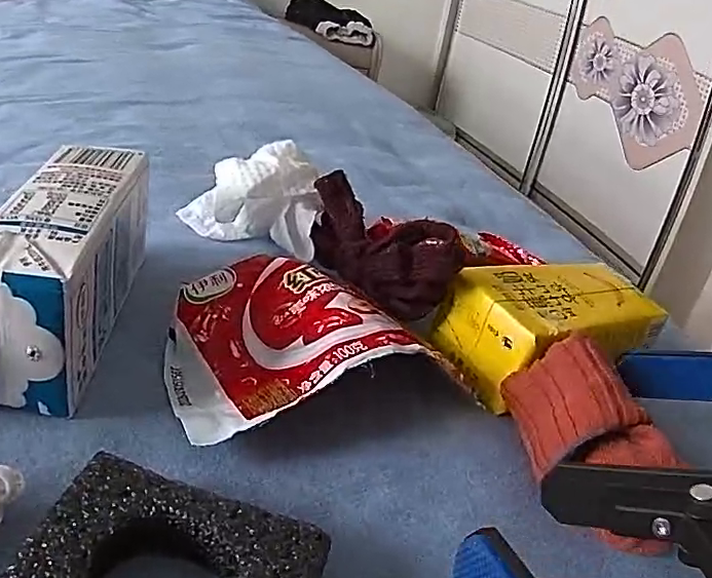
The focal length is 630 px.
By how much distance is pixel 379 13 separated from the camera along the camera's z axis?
2135 millimetres

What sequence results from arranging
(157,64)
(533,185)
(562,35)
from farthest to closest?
(533,185) → (562,35) → (157,64)

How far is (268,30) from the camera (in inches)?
39.19

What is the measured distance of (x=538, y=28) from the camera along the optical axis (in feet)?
5.958

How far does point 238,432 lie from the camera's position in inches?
7.62

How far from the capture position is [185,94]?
0.538 meters

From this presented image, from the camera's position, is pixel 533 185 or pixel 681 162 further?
pixel 533 185

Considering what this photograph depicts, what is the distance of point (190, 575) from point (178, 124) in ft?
1.266

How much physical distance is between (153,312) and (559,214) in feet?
5.639

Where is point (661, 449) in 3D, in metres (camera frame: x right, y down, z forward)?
(0.100, 0.046, 0.181)

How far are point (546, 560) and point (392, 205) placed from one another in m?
0.270

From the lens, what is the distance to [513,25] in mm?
1916

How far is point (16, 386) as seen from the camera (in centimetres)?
16.8

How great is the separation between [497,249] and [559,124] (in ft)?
5.328

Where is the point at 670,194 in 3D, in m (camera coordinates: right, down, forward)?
(0.798, -0.248, 1.435)

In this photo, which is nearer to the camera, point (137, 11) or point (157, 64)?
point (157, 64)

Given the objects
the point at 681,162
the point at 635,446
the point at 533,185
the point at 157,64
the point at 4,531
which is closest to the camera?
the point at 4,531

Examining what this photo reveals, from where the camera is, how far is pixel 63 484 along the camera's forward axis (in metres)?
0.157

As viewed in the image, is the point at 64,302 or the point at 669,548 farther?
the point at 669,548

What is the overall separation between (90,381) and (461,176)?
0.394 metres

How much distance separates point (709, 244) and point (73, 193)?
162.1cm

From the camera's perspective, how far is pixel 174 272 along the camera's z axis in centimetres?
27.0

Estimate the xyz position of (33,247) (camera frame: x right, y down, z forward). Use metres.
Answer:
(-0.091, -0.013, 0.164)
